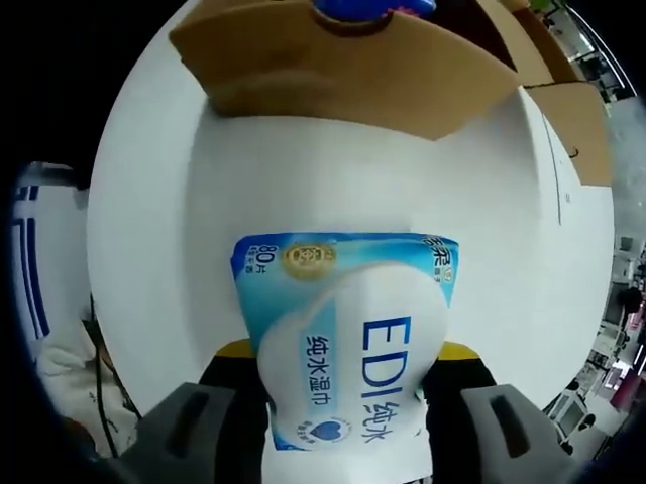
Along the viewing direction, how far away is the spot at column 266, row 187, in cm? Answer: 12.9 centimeters
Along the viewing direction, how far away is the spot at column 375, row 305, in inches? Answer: 2.6 inches
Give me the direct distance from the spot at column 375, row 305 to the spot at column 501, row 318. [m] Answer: 0.177 meters
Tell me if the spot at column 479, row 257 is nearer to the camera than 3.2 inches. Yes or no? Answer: no
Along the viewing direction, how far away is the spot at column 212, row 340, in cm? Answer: 13.2 centimeters
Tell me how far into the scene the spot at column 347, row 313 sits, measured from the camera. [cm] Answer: 6.5 centimeters
